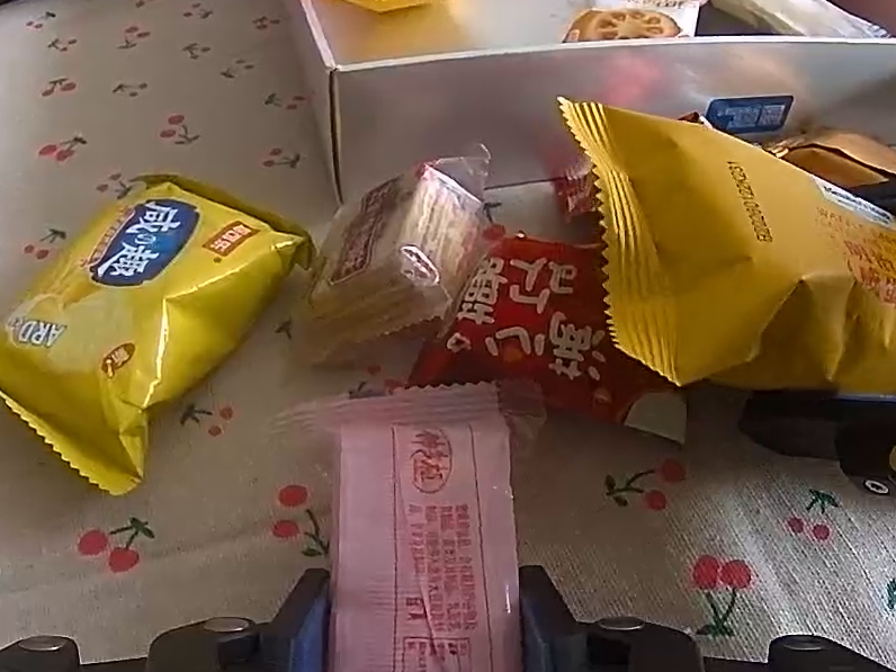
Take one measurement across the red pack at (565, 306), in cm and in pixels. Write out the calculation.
Real size ≈ 3.6 cm
Endpoints: (545, 407), (578, 245)
Apparent size = √((578 - 545)² + (407 - 245)²) = 165 px
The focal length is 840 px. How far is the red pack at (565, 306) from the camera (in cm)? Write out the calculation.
Depth = focal length · real size / apparent size = 840 · 3.6 / 165 = 18.3 cm
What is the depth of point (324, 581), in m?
0.135
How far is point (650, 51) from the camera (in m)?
0.208
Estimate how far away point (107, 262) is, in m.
0.193
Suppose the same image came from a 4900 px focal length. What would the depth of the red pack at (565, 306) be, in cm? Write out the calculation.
Depth = focal length · real size / apparent size = 4900 · 3.6 / 165 = 106.9 cm
